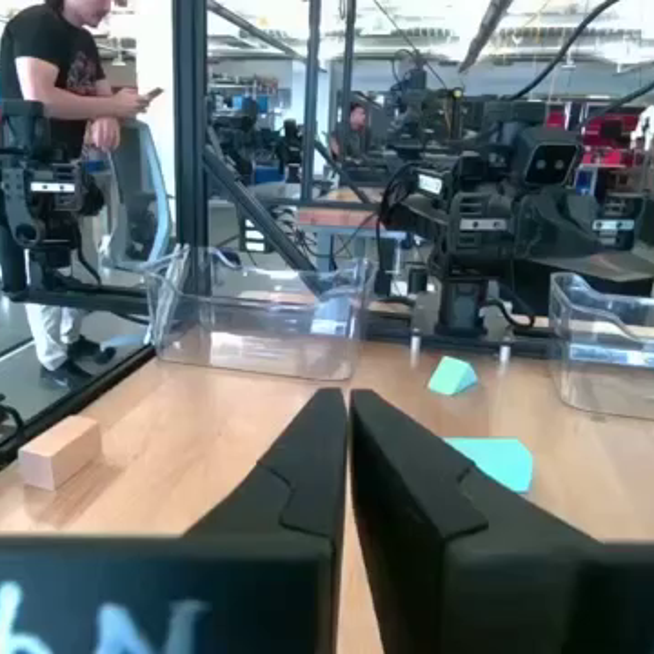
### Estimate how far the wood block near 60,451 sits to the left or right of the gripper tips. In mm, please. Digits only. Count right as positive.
-181

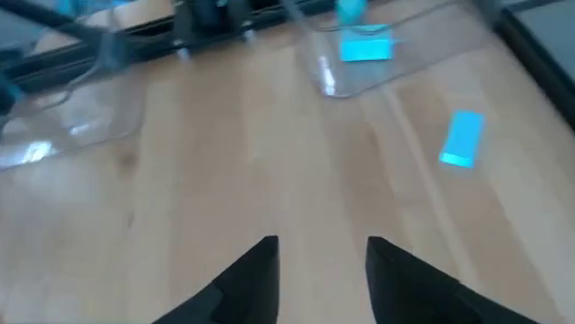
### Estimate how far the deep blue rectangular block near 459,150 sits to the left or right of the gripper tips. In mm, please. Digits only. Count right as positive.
164

